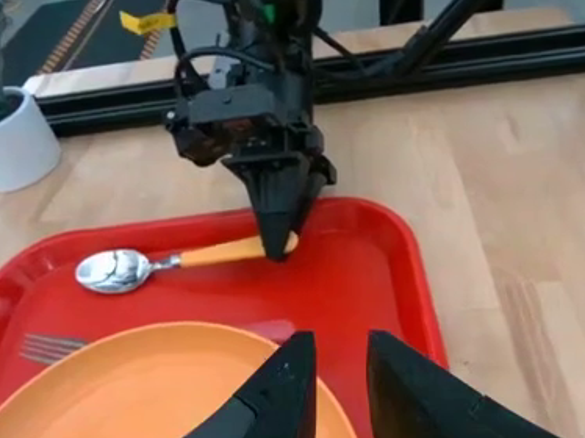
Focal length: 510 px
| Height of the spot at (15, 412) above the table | 3.6 cm. |
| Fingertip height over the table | 20.7 cm. |
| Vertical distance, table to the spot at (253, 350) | 3.6 cm. |
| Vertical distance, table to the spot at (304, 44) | 13.6 cm. |
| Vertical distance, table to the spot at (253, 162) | 9.7 cm. |
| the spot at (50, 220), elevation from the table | 0.0 cm. |
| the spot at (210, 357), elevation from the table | 2.7 cm. |
